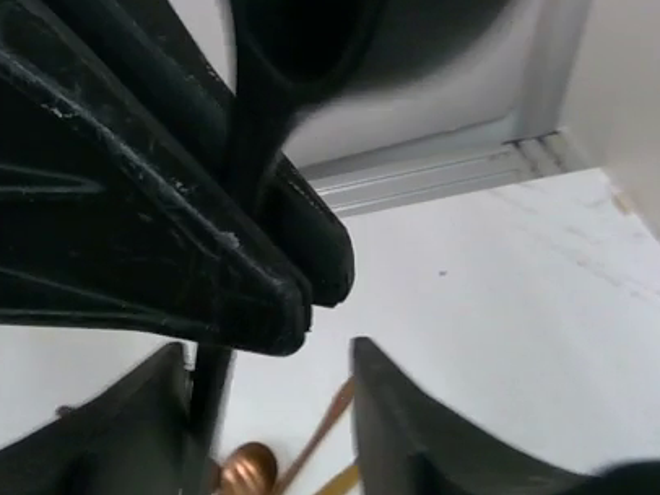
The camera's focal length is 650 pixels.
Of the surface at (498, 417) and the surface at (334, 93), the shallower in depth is the surface at (334, 93).
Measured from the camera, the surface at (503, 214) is 66 cm away.
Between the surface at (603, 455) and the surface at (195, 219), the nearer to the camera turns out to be the surface at (195, 219).
